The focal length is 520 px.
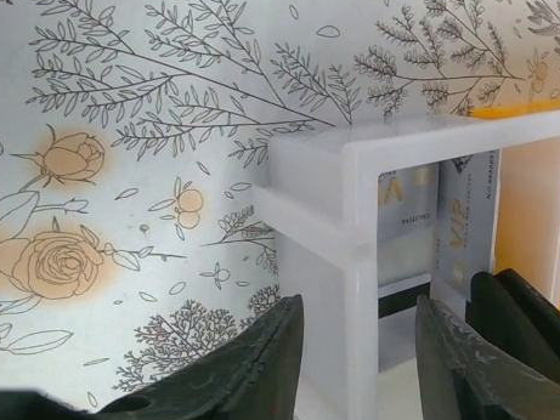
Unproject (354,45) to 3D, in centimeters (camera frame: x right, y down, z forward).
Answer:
(3.4, -7.3, 23.6)

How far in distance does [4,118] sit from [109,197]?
41 mm

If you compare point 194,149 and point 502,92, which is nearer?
point 194,149

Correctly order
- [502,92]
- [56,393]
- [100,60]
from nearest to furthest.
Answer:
[100,60], [56,393], [502,92]

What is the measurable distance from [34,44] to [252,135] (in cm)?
8.0

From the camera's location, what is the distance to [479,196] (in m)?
0.240

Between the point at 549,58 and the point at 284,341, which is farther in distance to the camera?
the point at 549,58

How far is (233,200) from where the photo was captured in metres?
0.228

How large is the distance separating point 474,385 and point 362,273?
0.093m

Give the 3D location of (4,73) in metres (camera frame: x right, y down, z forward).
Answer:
(-0.085, -0.042, 0.183)

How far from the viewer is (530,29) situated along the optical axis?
28.4 cm

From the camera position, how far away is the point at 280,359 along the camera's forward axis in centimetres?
10.2

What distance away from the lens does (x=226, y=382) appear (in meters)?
0.084

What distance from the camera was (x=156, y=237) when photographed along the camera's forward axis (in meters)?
0.217

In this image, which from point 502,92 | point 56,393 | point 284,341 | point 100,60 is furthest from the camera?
point 502,92

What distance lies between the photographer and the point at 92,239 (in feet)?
0.678

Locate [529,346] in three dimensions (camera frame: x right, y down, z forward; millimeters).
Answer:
(99, 54, 192)

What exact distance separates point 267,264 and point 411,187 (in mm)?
80

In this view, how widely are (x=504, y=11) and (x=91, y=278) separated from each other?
24.1 centimetres

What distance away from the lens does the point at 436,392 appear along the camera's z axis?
0.317 feet

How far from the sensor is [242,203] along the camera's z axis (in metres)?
0.230

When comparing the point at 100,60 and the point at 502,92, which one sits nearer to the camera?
the point at 100,60

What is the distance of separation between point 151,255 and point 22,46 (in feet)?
0.272
